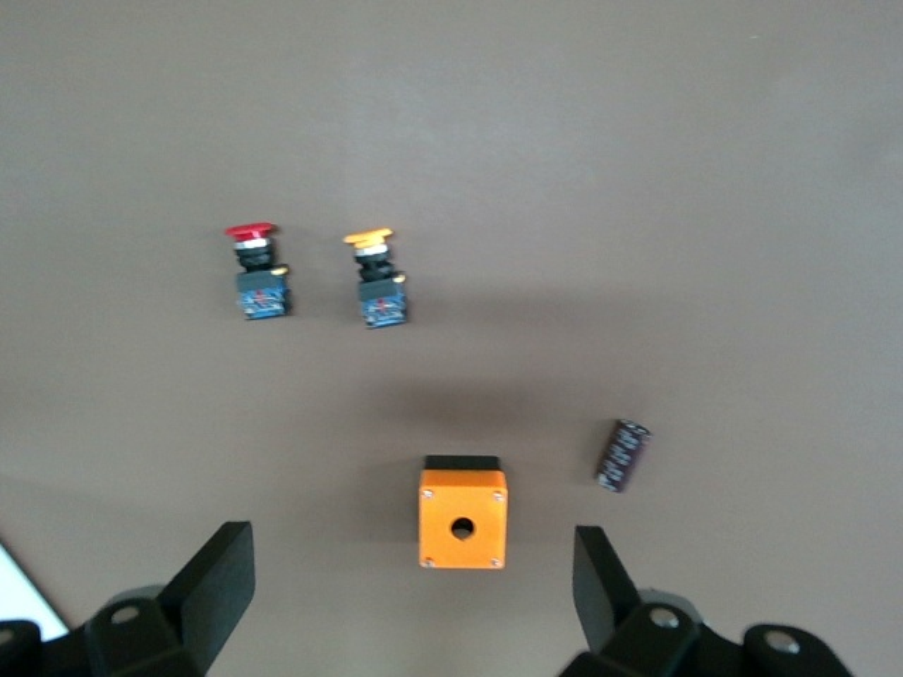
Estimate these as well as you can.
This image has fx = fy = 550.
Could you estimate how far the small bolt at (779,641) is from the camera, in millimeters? 95 millimeters
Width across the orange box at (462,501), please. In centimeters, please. 7.3 centimeters
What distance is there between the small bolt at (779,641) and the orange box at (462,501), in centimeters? 37.8 centimeters
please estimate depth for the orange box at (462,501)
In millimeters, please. 461 millimeters
